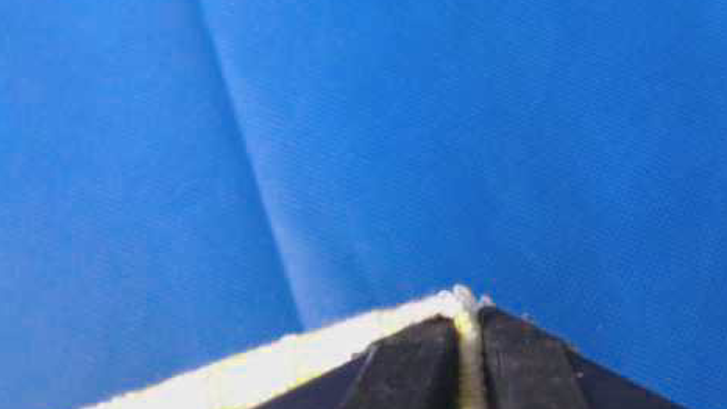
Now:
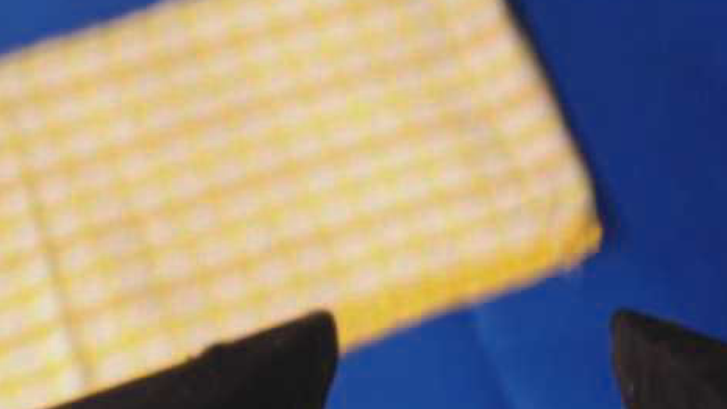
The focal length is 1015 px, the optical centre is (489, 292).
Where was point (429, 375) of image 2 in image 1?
out of view
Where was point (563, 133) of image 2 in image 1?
out of view
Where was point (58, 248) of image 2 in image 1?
out of view
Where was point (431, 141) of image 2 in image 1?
out of view
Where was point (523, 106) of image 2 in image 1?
hidden
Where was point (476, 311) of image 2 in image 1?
out of view
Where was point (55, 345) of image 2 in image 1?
out of view
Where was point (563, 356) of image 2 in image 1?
out of view
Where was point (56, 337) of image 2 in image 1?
out of view
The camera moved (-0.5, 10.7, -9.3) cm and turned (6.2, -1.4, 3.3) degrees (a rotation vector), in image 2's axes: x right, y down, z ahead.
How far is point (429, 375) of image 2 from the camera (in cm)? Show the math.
In image 1: out of view, so can't triangulate
Depth ≈ 31.1 cm
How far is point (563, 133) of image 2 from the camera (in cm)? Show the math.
In image 1: out of view, so can't triangulate
Depth ≈ 33.2 cm
